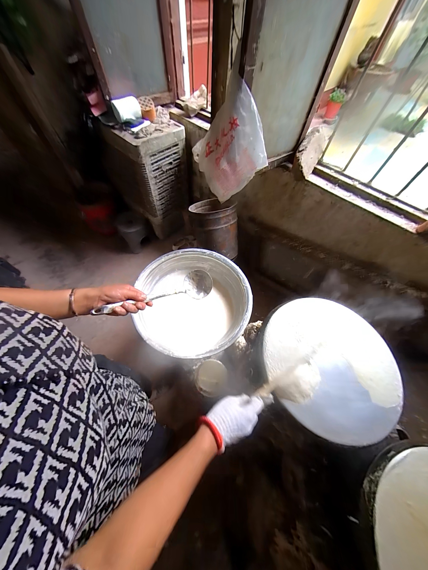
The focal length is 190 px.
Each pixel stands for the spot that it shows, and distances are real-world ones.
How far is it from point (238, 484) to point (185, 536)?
35.6 cm

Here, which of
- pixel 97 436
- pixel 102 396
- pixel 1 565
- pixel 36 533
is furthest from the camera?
pixel 102 396

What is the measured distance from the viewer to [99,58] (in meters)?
1.29

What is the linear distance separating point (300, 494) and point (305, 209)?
4.129ft

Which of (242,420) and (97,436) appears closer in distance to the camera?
(97,436)

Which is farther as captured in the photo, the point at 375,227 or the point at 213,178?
the point at 375,227

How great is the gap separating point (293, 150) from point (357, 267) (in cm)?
71.0

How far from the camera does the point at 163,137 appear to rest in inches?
52.97

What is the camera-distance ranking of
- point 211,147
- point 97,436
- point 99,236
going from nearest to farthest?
point 97,436, point 211,147, point 99,236

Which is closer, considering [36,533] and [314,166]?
[36,533]

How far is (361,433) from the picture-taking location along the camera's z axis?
43.6 cm

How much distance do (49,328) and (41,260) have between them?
2.19 m

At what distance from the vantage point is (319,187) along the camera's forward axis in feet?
3.29

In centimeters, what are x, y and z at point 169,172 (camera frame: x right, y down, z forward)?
(-36.1, -91.0, 151.9)

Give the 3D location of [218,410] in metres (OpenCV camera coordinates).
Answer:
(0.010, 0.261, 0.390)

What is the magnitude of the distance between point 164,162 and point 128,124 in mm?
325

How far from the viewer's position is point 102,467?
0.719 feet

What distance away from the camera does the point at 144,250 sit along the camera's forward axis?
5.904 ft

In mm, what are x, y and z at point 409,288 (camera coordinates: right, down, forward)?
(969, 20, 929)

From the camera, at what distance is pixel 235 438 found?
0.38 meters

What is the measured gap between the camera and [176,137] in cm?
141.2

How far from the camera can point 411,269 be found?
0.89 m

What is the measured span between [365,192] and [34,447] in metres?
1.32
